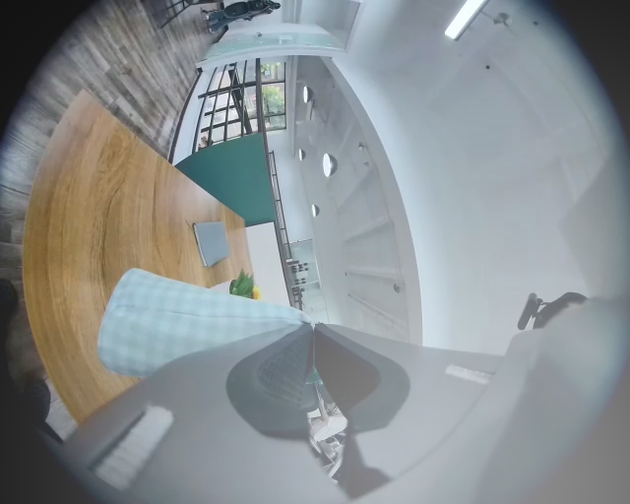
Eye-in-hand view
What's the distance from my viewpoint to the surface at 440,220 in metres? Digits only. 1.30
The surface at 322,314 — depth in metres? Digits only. 5.45
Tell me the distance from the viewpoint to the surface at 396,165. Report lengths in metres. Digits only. 1.29
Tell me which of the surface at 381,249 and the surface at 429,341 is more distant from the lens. surface at 381,249
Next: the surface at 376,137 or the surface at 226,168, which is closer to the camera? surface at 226,168
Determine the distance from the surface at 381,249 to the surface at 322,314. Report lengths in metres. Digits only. 3.62
